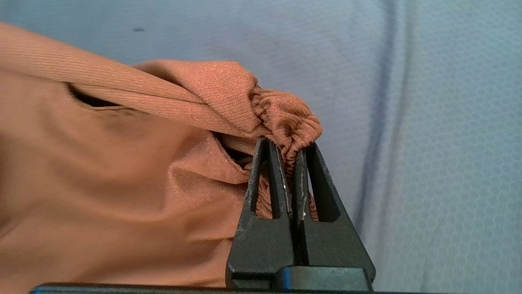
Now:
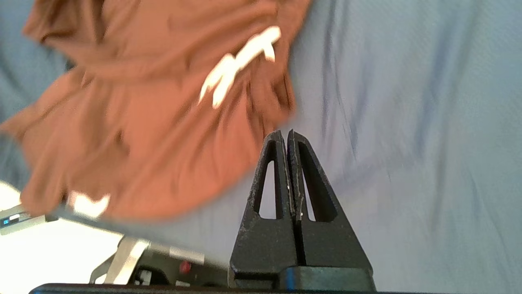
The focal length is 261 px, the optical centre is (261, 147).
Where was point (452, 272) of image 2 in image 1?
out of view
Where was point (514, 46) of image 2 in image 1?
out of view
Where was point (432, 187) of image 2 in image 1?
out of view
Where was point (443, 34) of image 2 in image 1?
out of view
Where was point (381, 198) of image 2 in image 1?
out of view
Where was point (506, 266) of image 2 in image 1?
out of view
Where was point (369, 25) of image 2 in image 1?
[425, 259]
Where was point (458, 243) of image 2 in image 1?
out of view
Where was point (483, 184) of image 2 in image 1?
out of view
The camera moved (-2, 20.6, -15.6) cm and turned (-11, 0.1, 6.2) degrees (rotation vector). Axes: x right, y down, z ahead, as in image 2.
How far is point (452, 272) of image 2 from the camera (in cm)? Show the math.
Match in image 1: out of view, so can't triangulate
Estimated depth ≈ 29.6 cm
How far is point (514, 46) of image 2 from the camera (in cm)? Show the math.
Match in image 1: out of view, so can't triangulate
Estimated depth ≈ 32.4 cm
